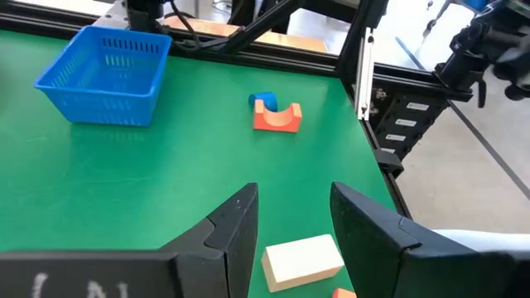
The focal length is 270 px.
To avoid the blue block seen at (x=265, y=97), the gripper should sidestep right.
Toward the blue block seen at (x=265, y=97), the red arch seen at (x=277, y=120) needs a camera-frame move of 0.017 metres left, 0.034 metres up and 0.013 metres forward.
